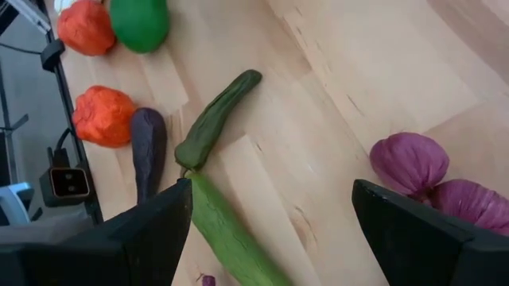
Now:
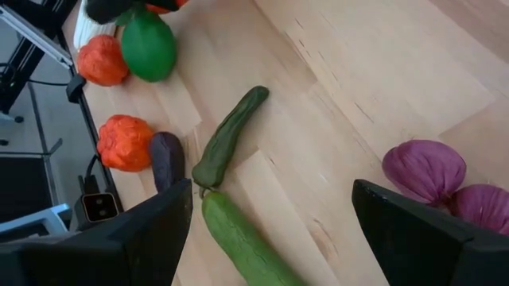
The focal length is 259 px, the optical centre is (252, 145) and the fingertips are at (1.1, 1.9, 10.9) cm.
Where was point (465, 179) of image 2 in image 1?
[447, 173]
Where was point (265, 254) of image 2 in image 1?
[245, 239]
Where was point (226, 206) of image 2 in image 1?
[207, 188]
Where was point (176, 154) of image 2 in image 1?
[159, 132]
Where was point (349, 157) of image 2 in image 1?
[337, 147]
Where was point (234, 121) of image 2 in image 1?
[223, 103]
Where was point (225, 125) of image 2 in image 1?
[214, 105]
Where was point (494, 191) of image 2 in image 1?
[473, 186]
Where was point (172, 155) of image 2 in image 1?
[154, 132]
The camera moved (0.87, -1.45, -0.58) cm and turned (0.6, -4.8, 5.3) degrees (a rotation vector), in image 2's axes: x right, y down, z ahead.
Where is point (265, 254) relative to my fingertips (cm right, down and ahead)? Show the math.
In image 1: (245, 239)
Lens distortion: small, but the parallax is too slight for a reliable depth
Depth by eye ≈ 24.6 cm
Right of the camera ≈ 1.3 cm
Down from the camera ≈ 10.5 cm
Offset = (right, down, depth) - fingertips = (1.3, 10.5, 24.6) - (1.1, 1.9, 10.9) = (0.2, 8.6, 13.7) cm
Would the fingertips close on that exact spot? no
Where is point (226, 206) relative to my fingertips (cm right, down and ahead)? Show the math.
In image 1: (207, 188)
Lens distortion: small
Corrected for the turn = (207, 188) rotated by (-0.6, 4.8, -5.3) degrees = (233, 193)
Parallax in y = 193 - 206 = -13 px
Pixels from centre = 193 - 145 = 48 px
Depth = (focal length * move down - pixels from centre * move ahead) / parallax = (259 * (-1.45) - 48 * (-0.58)) / (-13) = (-375.55 - (-27.84)) / (-13) = -347.71 / (-13) = 26.7 cm
Right of the camera = (x - centre x) * depth / focal length = (226 - 252) * 26.7 / 259 = -2.7 cm
Down from the camera = (y - centre y) * depth / focal length = (206 - 145) * 26.7 / 259 = 6.3 cm
Offset = (right, down, depth) - fingertips = (-2.7, 6.3, 26.7) - (1.1, 1.9, 10.9) = (-3.8, 4.4, 15.8) cm
Would the fingertips close on that exact spot? no
